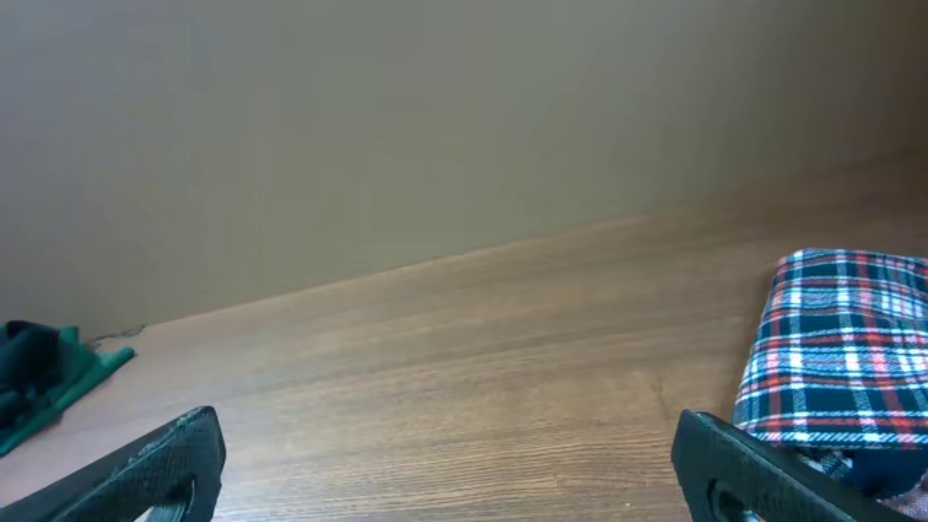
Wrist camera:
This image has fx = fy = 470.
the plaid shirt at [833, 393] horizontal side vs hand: Right
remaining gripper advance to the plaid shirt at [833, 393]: 129 mm
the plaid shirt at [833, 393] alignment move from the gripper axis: 201 mm to the right / 99 mm down
